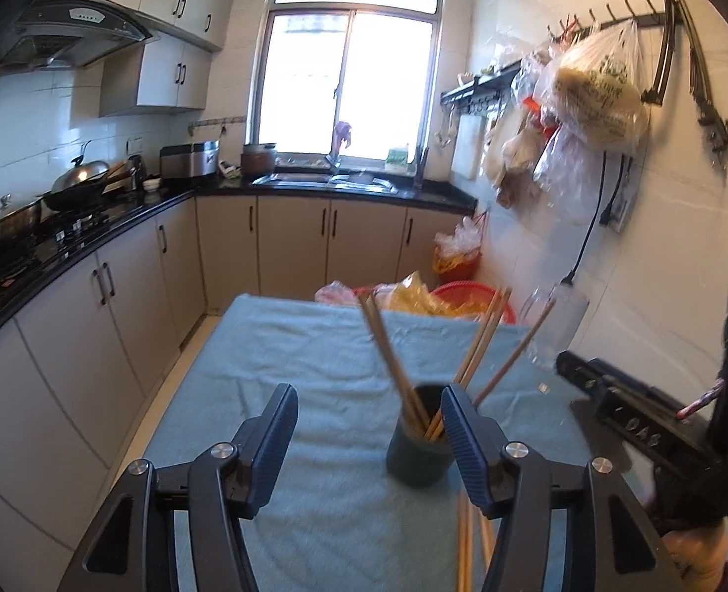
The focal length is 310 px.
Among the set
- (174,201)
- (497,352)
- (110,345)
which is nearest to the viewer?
(497,352)

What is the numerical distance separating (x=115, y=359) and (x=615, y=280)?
5.058 feet

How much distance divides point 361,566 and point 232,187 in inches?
60.98

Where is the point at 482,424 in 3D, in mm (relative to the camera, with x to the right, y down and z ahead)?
(37, 41, 85)

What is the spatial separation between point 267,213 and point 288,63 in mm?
1153

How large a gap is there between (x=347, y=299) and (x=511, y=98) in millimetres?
986

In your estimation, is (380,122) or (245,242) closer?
(245,242)

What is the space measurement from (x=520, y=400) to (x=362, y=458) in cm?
27.7

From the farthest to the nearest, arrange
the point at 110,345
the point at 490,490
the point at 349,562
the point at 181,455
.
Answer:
the point at 110,345 > the point at 181,455 > the point at 349,562 > the point at 490,490

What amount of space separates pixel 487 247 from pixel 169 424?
4.237 ft

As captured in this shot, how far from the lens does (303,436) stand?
0.34m

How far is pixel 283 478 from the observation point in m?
0.28

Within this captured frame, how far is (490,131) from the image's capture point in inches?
43.26

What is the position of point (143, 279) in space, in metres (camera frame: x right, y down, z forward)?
(-0.893, -0.077, 0.999)

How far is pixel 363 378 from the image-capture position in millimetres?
442

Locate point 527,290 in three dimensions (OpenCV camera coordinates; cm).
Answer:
(54.1, -2.2, 90.8)

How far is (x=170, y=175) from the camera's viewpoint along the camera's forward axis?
4.142 feet

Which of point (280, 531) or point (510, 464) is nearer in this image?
point (510, 464)

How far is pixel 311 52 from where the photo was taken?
152.0 cm

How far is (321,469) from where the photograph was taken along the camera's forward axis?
0.30m

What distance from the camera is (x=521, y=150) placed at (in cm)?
80.8

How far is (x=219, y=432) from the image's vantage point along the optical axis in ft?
1.04

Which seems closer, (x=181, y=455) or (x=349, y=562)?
(x=349, y=562)
